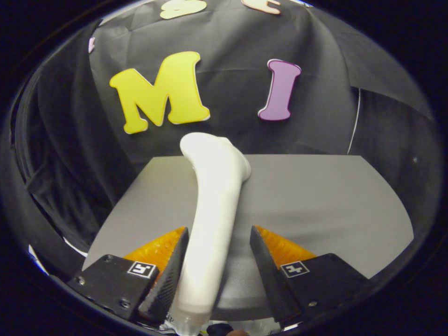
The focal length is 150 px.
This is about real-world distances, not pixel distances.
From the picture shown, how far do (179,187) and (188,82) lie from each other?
0.41 m

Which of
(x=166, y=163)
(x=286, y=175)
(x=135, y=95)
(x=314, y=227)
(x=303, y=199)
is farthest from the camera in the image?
(x=135, y=95)

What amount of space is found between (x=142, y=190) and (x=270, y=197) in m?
0.20

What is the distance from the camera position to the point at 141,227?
6.00 inches

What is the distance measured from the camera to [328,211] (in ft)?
0.50

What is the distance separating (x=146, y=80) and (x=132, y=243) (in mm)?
533

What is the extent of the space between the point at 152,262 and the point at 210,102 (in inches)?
20.88

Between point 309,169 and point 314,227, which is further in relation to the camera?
point 309,169

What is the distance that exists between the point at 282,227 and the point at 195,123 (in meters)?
0.48

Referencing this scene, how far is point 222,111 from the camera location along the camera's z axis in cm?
51.2

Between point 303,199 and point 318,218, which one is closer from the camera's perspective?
point 318,218

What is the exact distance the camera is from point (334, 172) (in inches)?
8.90

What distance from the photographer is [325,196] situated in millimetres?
178

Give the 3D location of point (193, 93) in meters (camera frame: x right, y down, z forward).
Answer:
(-0.102, -0.287, 0.442)

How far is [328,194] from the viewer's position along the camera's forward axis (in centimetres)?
17.9

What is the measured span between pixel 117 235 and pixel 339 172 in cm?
37.9

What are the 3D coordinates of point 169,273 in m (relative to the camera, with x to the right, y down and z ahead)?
(-0.033, 0.075, 0.065)

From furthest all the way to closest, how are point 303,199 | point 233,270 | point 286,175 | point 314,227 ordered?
point 286,175 > point 303,199 > point 314,227 > point 233,270

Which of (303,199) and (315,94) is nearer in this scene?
(303,199)

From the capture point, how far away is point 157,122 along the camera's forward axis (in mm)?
479

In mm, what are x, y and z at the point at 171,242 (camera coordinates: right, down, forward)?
(-43, 70, 102)

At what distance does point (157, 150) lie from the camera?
0.56 meters

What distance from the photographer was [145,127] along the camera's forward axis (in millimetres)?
485
